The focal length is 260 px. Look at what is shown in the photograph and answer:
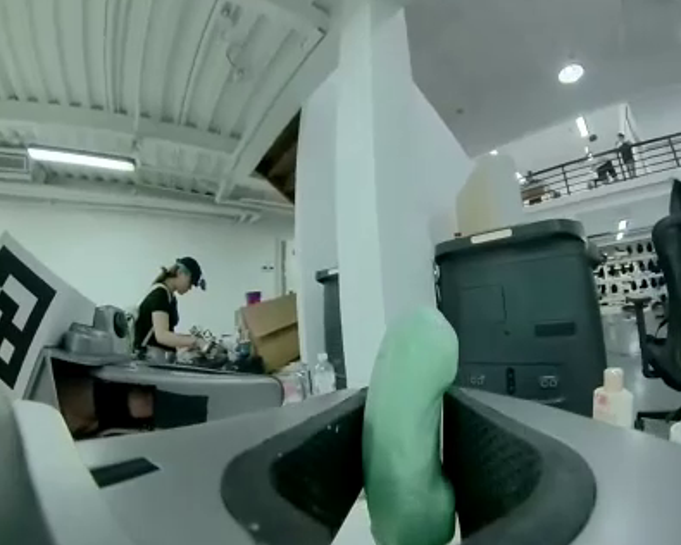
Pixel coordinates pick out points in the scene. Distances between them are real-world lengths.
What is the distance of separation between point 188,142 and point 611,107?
22.660ft

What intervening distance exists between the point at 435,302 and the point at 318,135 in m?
1.53

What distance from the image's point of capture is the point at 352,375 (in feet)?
2.72

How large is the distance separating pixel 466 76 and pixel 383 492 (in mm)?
5189

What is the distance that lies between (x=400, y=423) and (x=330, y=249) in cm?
164.1

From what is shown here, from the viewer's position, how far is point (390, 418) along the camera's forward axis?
8.1 centimetres

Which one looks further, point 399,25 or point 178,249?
point 178,249

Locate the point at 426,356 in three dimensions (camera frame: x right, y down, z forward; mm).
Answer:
(30, 30, 88)

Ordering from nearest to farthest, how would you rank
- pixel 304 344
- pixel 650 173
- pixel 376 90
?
pixel 376 90, pixel 304 344, pixel 650 173

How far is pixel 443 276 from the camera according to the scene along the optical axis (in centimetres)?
87.8

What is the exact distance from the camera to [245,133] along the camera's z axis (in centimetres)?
242.5

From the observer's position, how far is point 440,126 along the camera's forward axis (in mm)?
2715

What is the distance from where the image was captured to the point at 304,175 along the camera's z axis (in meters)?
1.74

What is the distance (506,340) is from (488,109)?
5312 mm

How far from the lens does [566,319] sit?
0.55 meters

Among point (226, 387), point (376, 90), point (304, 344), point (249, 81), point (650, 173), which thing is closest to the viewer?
point (226, 387)

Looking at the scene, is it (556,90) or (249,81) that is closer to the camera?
(249,81)

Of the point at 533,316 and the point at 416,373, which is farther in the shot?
the point at 533,316

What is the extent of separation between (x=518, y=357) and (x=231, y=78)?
2628 millimetres

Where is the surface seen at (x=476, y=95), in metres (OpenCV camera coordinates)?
(2.329, -3.316, 3.789)

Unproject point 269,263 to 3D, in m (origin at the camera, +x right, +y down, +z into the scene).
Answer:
(-1.194, -0.156, 4.525)

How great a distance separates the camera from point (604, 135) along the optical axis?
298.6 cm

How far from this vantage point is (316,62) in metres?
1.47
